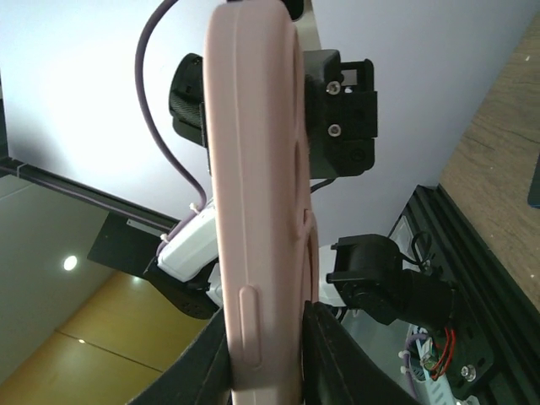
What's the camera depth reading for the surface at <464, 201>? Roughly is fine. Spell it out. Forty-six centimetres
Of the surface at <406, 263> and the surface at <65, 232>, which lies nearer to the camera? The surface at <406, 263>
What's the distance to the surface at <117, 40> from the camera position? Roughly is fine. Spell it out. Fifty-nine centimetres
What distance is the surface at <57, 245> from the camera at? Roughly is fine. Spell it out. Two hundred seventy-three centimetres
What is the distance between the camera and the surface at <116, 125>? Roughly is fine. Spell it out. Sixty-eight centimetres
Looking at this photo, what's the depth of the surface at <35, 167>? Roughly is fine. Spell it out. Seventy-seven centimetres
